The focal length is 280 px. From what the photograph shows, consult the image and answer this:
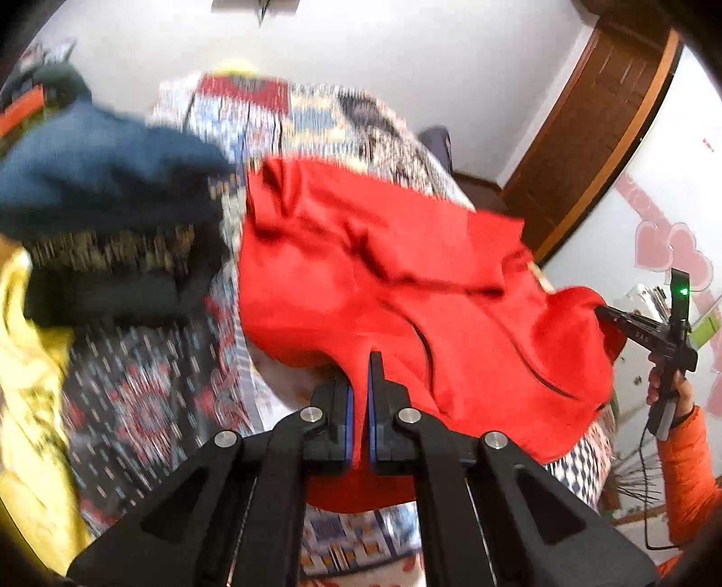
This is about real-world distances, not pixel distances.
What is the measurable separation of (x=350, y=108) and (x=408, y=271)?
57.6cm

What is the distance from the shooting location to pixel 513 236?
1.395 feet

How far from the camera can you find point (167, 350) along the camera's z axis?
0.677 feet

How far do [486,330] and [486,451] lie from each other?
0.813 ft

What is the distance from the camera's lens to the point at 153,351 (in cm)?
20.0

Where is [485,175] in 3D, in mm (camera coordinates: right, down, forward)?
(962, -909, 1865)

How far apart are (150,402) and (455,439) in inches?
9.71

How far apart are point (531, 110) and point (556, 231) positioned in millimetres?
1170

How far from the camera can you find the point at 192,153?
0.158 m

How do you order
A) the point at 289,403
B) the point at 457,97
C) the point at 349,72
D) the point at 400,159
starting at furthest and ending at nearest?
the point at 457,97, the point at 349,72, the point at 400,159, the point at 289,403

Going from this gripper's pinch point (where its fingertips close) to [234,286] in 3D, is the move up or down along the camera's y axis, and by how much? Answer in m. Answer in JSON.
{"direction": "up", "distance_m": 0.040}

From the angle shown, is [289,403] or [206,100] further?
[206,100]

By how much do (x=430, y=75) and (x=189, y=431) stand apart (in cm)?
170.4

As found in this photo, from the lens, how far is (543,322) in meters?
0.323

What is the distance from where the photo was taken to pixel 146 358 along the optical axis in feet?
0.638

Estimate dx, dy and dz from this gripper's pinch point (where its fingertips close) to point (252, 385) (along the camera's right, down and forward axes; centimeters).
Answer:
(-8.4, 3.7, 6.2)

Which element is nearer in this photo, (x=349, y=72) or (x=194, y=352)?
(x=194, y=352)

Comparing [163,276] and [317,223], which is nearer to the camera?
[163,276]

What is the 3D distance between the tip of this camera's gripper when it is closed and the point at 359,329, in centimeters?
10.2

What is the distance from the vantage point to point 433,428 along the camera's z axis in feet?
0.239

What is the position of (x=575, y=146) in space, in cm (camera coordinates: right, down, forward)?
(140.8, -95.6, 121.7)

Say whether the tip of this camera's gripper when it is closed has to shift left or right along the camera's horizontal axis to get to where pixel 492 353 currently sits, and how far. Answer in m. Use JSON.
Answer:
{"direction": "right", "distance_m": 0.138}

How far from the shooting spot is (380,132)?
0.571 metres

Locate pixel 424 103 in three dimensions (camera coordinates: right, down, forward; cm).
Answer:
(36.2, -108.3, 129.2)

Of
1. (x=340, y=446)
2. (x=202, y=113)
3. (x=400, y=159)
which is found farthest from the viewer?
(x=400, y=159)

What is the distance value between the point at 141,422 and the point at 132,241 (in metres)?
0.159

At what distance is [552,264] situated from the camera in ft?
3.585
